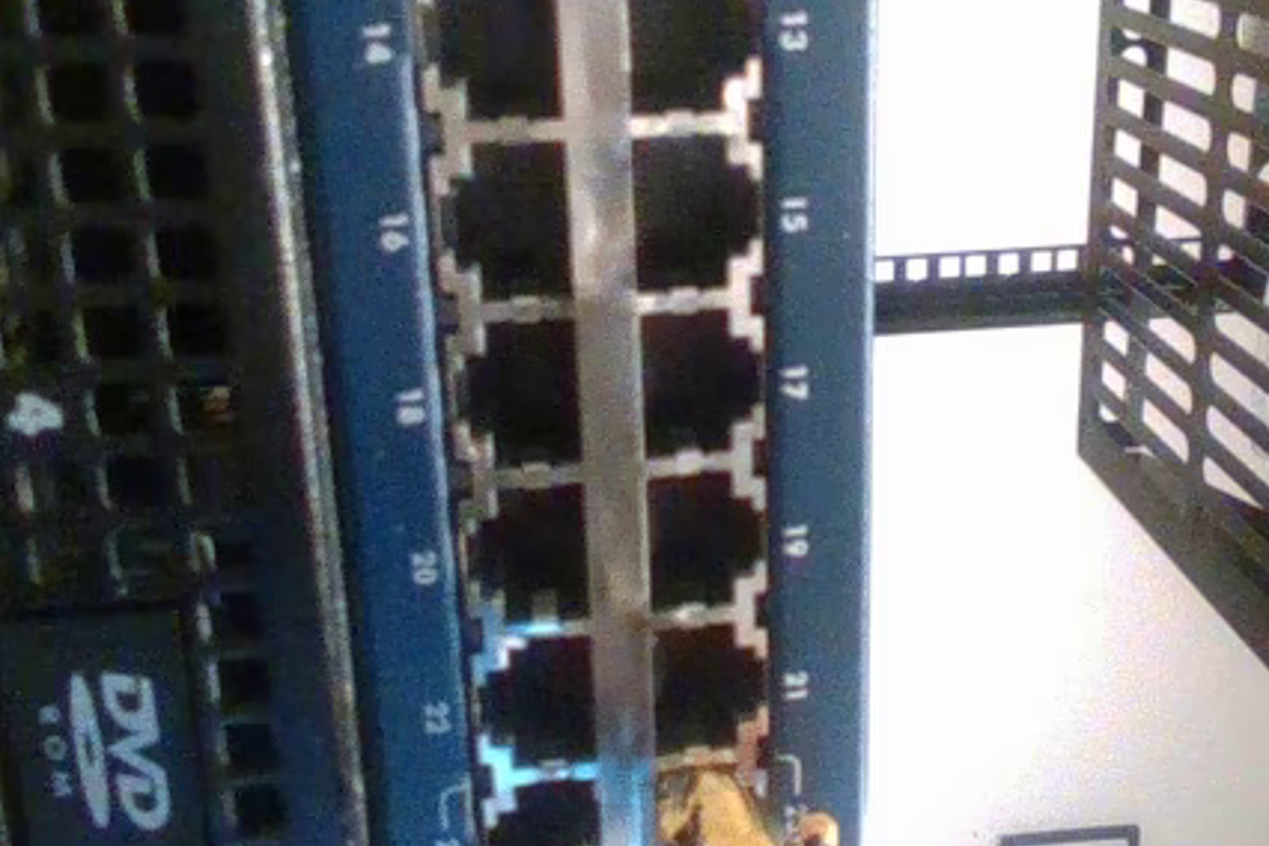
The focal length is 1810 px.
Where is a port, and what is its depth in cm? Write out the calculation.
Pixel: (695, 201)
Edges: (693, 135), (699, 286)
Apparent size = √((699 - 693)² + (286 - 135)²) = 151 px
Physical size ≈ 1.2 cm
Distance = focal length · physical size / apparent size = 1810 · 1.2 / 151 = 14.4 cm
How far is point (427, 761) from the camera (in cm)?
15.6
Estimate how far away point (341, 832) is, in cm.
14.6
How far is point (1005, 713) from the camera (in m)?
4.66
